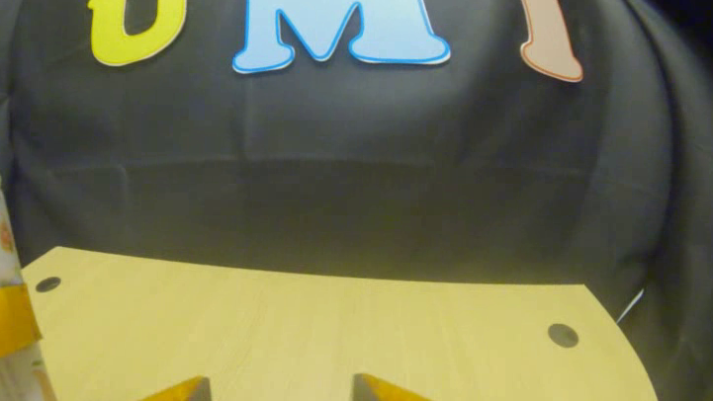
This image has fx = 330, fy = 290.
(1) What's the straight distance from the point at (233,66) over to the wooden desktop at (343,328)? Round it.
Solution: I get 51 cm.
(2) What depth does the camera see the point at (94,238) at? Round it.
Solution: It's 57 cm away.
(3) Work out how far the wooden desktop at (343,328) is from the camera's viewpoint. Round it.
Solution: Close to 35 cm.
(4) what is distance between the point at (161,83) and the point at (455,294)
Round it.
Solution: About 67 cm.
